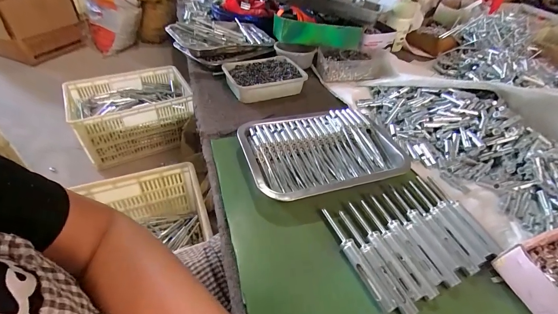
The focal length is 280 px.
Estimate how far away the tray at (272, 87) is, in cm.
65.6
